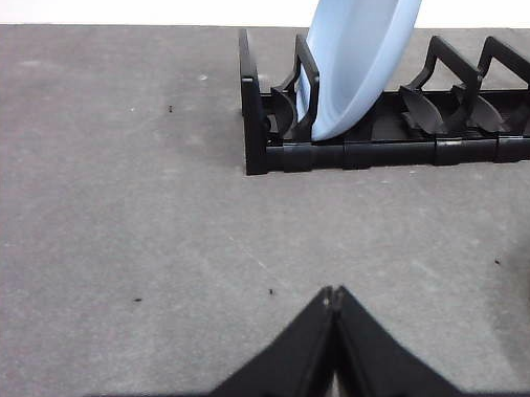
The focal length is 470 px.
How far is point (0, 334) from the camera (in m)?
0.240
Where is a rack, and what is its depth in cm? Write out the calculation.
Pixel: (464, 124)
Edge pixels: (447, 43), (453, 163)
Size in pixels = sqrt((453 - 447)**2 + (163 - 43)**2) = 120 px
Real size ~ 11.2 cm
Distance from the camera = focal length * real size / size in pixels = 470 * 11.2 / 120 = 43.9 cm
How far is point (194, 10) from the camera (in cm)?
67.0
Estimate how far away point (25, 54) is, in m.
0.539
